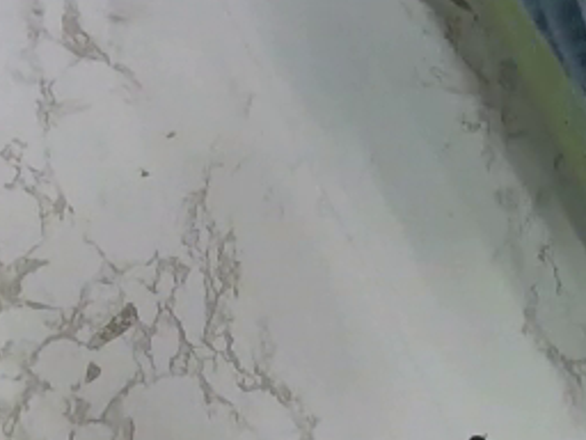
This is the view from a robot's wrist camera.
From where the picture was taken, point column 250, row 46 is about 437 mm away.
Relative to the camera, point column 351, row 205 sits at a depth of 417 mm.
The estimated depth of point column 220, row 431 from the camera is 366 mm.
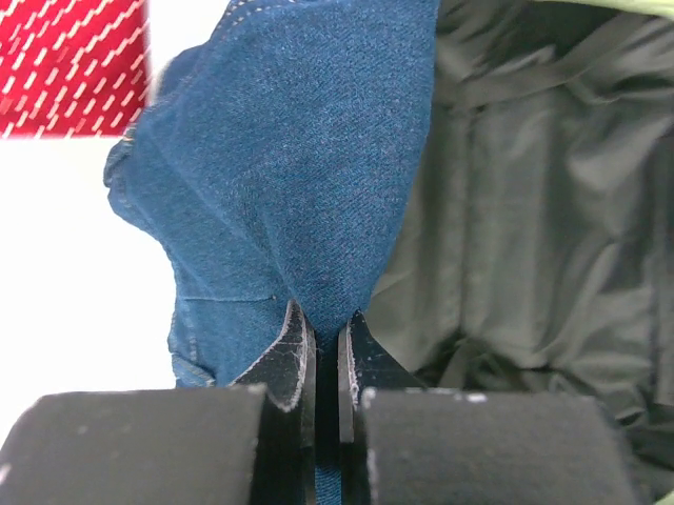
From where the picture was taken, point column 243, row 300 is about 167 mm away.
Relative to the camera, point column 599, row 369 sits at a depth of 400 mm.
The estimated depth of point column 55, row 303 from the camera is 316 mm.
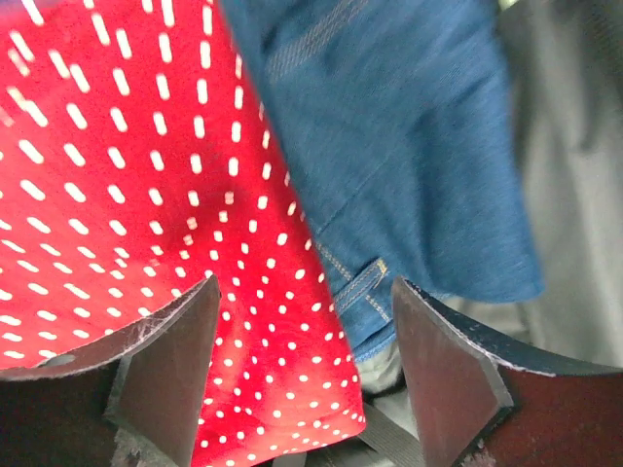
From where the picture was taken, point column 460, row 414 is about 82 mm away.
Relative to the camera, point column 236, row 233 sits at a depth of 182 mm.
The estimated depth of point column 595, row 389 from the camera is 46 mm.
